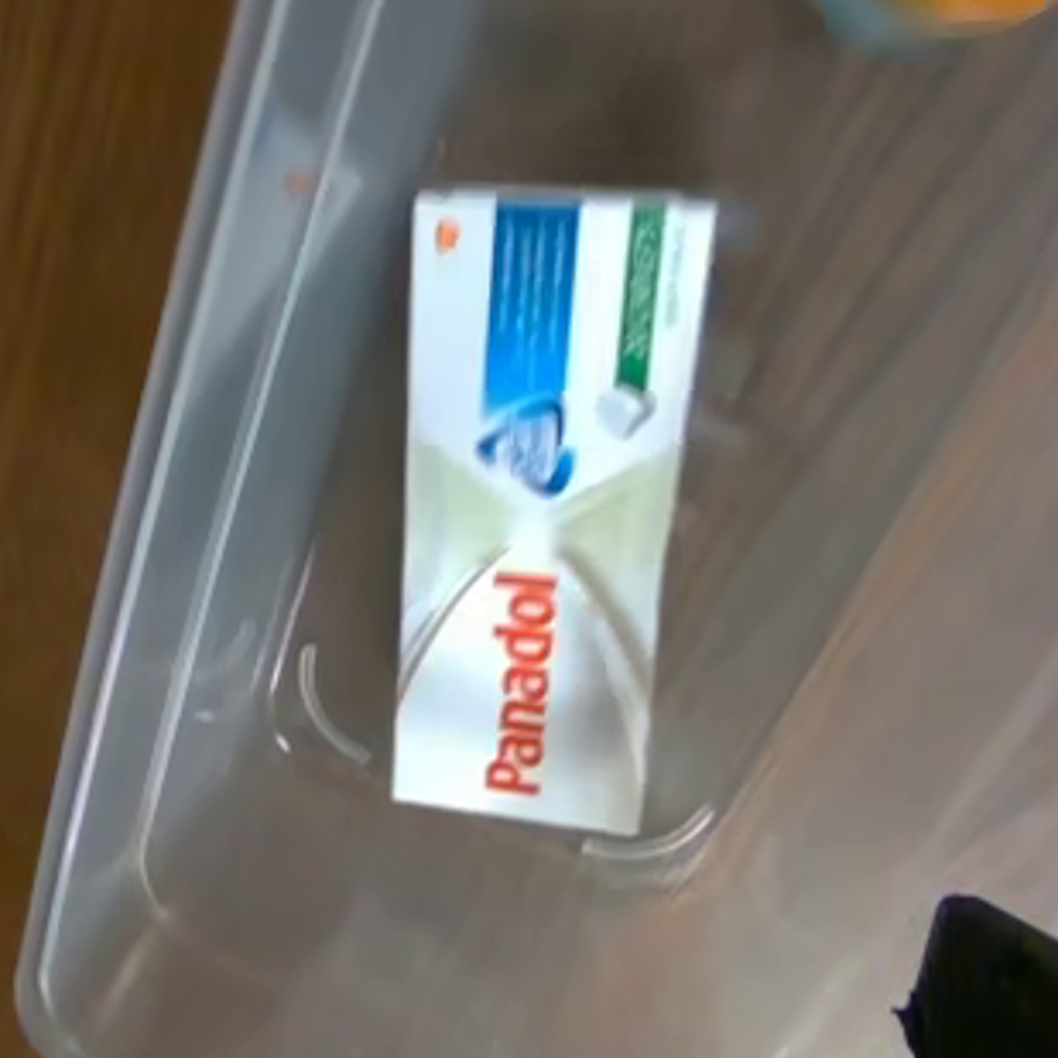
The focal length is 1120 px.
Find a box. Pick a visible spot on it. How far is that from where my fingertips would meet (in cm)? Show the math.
Where the fingertips would meet: pixel (379, 964), depth ~ 9.5 cm
Box: pixel (542, 505), depth ~ 21.0 cm
Ahead = object depth - fingertip depth = 21.0 - 9.5 = 11.5 cm
Right of the fingertips ~ 3.0 cm
Down from the fingertips ~ -4.6 cm
Total distance = sqrt(ahead**2 + right**2 + down**2) = sqrt(11.5**2 + 3.0**2 + (-4.6)**2) = 12.7 cm
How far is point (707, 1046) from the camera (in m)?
0.283
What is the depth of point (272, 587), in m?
0.262
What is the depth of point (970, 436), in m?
0.217
